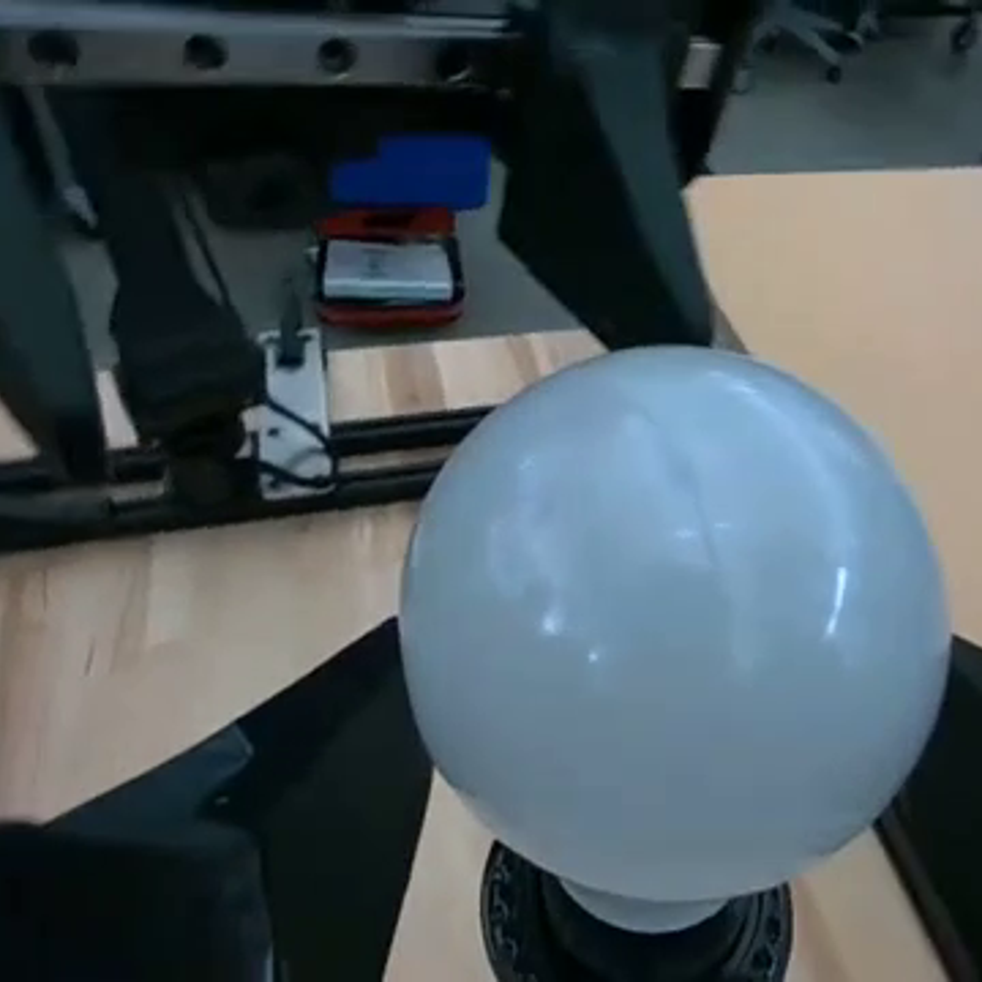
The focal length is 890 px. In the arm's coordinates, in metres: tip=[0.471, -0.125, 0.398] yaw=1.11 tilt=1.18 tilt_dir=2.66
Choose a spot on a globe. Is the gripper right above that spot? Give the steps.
Globe: at (677, 628)
Where the gripper would land: (667, 646)
Gap right in the picture ≈ -0.004 m
Gap up in the picture ≈ -0.019 m (measured in the arm's xy plane; from this camera angle, the point appears above the landing spot)
Picture right, in the arm's axes = (cos(yaw), sin(yaw)) = (cos(1.11), sin(1.11)) = (0.445, 0.896)
Picture up, in the arm's axes = (-sin(yaw), cos(yaw)) = (-0.896, 0.445)
Move = gap right × picture right + gap up × picture up = -0.004 × (0.445, 0.896) + (-0.019) × (-0.896, 0.445) = (0.015, -0.012) m
New position = tip + move = (0.471, -0.125) + (0.015, -0.012) = (0.486, -0.137) m
Length of the move = √(0.015² + (-0.012)²) = 0.019 m
Lined up (within 0.02 m)? 0.019 < 0.02, so yes
